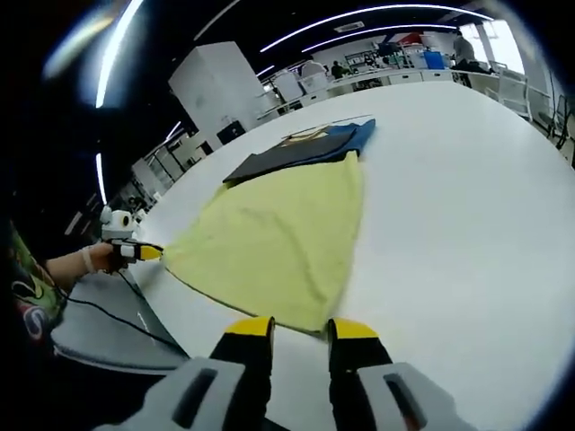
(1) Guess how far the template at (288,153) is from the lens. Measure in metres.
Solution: 0.387
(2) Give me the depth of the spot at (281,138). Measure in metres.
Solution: 0.568
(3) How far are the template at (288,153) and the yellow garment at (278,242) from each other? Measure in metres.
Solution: 0.258
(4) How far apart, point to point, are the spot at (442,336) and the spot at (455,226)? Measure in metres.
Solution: 0.089
